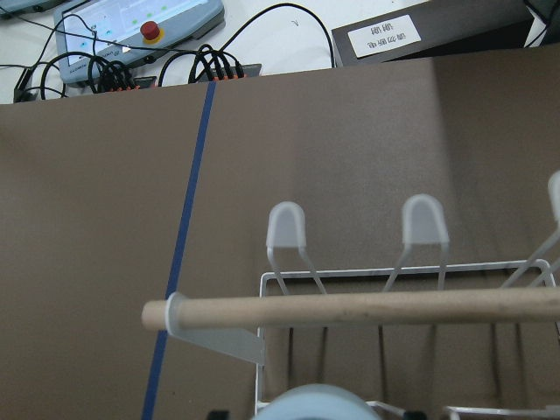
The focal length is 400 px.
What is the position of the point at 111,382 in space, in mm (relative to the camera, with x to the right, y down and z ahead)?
(-148, 152, 354)

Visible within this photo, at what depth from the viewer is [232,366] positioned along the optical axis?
33.6cm

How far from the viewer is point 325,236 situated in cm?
36.9

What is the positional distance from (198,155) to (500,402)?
352 mm

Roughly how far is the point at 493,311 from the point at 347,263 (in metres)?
0.199

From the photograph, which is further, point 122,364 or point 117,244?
point 117,244

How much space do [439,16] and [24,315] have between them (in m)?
0.578

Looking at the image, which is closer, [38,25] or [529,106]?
[529,106]

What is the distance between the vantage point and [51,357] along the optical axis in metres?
0.377

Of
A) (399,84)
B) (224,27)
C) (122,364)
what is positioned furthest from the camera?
(224,27)

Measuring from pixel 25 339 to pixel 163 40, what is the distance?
480 millimetres

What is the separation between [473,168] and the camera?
36.7 centimetres

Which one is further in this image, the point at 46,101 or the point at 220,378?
the point at 46,101

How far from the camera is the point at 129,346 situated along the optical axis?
36.5cm

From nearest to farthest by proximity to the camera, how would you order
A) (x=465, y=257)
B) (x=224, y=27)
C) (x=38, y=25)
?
(x=465, y=257) → (x=224, y=27) → (x=38, y=25)

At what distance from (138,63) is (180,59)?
0.072 meters

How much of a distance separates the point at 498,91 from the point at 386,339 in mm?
264

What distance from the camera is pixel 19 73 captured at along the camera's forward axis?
2.469ft

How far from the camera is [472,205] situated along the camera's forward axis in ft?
1.156

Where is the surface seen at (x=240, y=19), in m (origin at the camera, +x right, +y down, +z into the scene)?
(-0.069, -0.318, 0.681)

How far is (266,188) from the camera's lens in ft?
1.331

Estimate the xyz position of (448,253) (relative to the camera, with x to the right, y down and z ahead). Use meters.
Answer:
(0.140, 0.037, 0.338)

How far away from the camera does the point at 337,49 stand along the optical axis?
521mm
